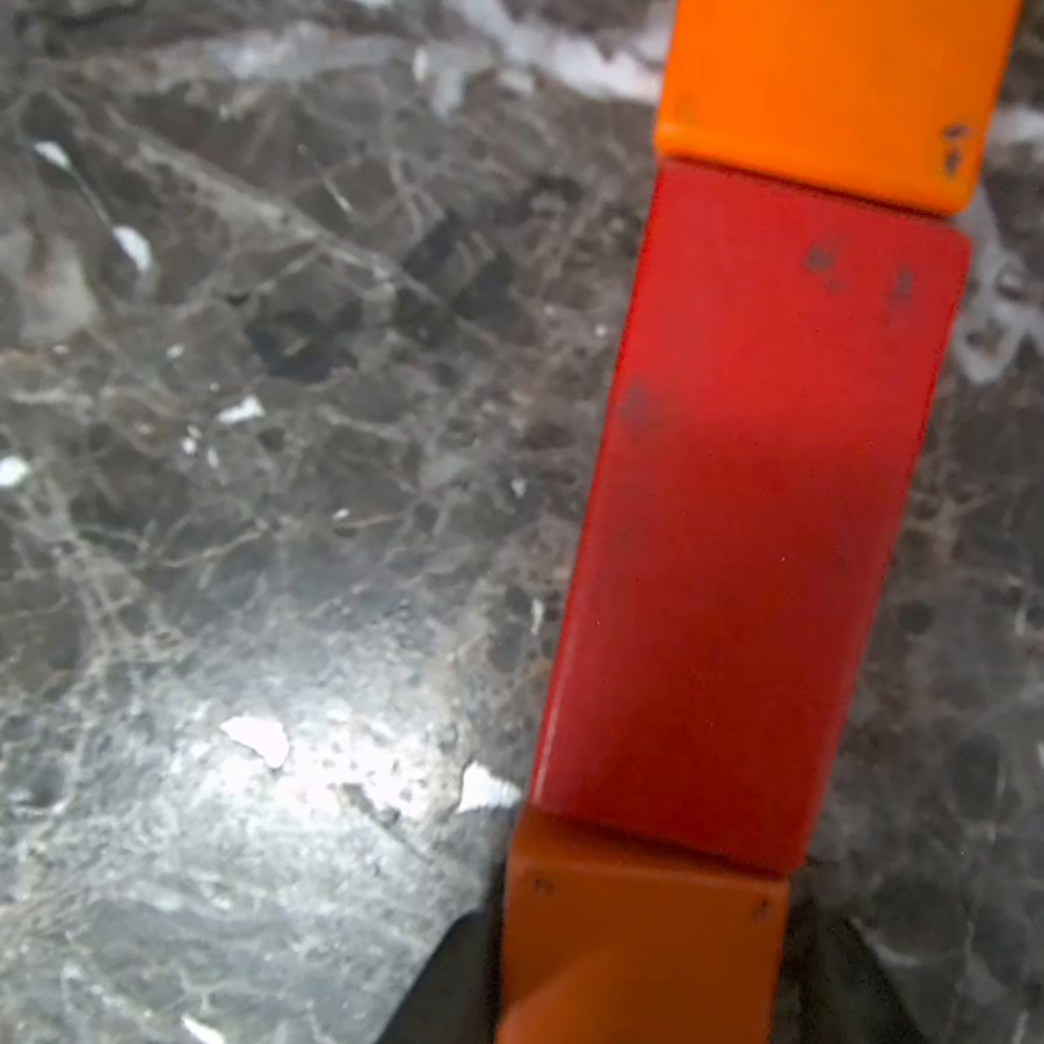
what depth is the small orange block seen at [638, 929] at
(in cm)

8.1 cm

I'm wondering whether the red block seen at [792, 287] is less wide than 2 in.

yes

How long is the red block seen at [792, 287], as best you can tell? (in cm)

6.0 cm

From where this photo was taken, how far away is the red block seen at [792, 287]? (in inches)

2.8 in

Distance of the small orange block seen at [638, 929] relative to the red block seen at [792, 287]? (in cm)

6.2 cm

